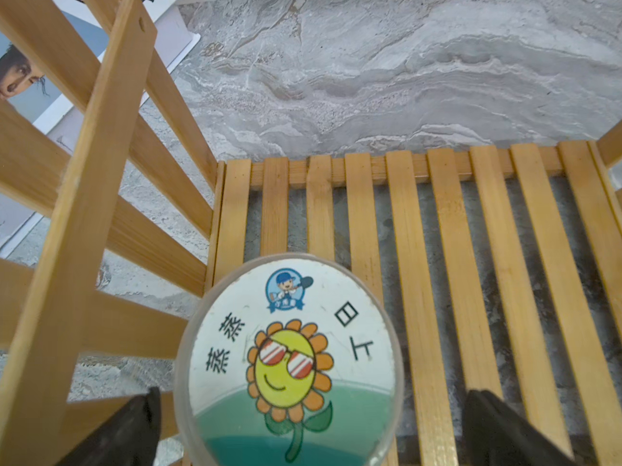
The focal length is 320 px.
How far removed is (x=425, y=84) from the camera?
0.283 metres

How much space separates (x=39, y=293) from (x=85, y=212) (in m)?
0.028

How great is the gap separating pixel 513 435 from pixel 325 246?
153mm

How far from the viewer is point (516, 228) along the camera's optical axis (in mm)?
225

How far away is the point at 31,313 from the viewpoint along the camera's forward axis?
91mm

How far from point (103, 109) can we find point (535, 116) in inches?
11.91

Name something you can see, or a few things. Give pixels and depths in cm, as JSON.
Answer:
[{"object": "yellow sunflower lid", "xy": [290, 374], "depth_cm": 11.6}, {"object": "tan slatted wooden shelf", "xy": [410, 226], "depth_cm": 21.9}]

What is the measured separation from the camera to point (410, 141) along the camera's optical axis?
0.867ft

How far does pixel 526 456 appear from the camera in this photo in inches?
2.82

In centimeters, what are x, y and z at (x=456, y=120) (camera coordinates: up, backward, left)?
(8.9, -26.8, -12.2)

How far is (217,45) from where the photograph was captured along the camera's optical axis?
1.046ft

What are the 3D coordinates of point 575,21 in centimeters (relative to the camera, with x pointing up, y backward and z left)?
(18.4, -29.3, -24.5)

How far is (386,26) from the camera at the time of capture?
0.309 meters

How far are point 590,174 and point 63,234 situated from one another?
29.6cm

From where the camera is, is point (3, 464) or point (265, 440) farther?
point (265, 440)

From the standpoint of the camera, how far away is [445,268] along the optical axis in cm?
22.4

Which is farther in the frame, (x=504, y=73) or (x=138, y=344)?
(x=504, y=73)

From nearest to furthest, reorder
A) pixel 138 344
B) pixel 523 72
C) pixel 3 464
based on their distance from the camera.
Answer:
pixel 3 464 < pixel 138 344 < pixel 523 72
